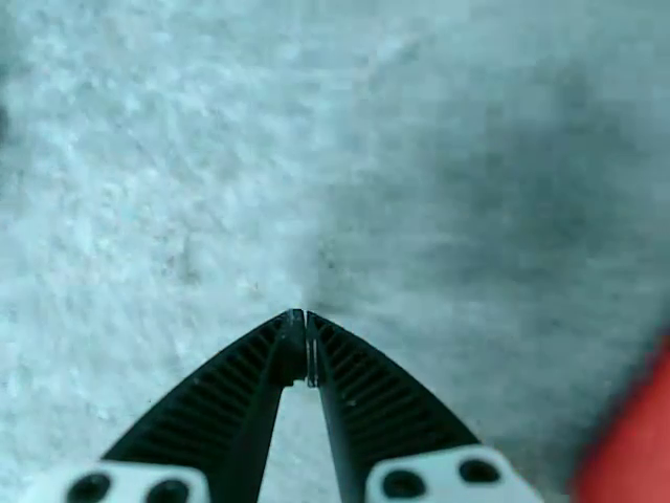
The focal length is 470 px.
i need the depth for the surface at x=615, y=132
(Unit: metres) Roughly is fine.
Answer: 0.10 metres
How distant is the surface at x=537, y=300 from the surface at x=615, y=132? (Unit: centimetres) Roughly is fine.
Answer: 4 centimetres
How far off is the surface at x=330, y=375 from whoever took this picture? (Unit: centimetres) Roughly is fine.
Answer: 10 centimetres
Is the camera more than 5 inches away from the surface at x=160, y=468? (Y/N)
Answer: N
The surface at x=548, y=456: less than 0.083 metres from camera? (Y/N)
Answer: N
